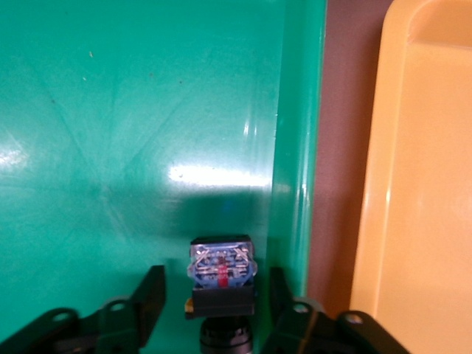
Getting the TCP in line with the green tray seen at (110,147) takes 7 cm left and 8 cm up.
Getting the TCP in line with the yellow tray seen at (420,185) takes 13 cm right and 5 cm up.
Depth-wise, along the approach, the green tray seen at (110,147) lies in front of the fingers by 3 cm.
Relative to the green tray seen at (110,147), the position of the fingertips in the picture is lower.
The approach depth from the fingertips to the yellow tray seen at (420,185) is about 2 cm.
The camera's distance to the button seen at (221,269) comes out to 15 cm.
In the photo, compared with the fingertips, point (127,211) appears higher.
